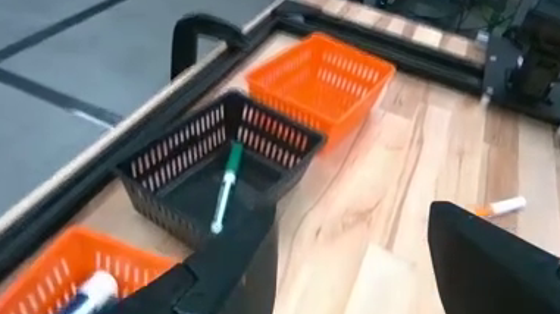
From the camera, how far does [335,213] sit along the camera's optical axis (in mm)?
436

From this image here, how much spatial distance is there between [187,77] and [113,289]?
29.6 centimetres

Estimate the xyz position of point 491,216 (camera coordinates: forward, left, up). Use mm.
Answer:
(453, -208, -58)

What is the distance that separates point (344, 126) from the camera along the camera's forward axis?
48.6 centimetres

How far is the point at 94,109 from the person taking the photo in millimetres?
1866

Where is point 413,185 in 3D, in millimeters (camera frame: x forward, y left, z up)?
(478, -137, -29)

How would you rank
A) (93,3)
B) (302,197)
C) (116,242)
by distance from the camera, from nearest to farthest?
(116,242) < (302,197) < (93,3)

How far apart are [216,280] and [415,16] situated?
8.150 ft

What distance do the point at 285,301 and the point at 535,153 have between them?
0.38 metres

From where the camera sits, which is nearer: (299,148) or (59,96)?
(299,148)

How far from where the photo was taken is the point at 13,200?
1487 mm

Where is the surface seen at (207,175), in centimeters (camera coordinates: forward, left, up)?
(44.9, 6.6, -1.7)

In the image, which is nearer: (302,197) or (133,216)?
(133,216)

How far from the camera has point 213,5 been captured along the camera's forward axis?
8.881ft

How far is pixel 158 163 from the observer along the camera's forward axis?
0.41 m

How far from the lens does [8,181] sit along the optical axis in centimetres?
154.1

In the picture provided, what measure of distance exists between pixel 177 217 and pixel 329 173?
0.17 m

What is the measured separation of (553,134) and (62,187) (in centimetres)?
56.3

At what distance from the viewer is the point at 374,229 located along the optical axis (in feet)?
1.40

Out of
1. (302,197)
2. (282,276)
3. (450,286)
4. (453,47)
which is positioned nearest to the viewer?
(450,286)

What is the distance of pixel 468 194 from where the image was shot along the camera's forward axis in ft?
1.57

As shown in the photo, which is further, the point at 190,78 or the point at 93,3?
the point at 93,3

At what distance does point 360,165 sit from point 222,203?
0.509 ft
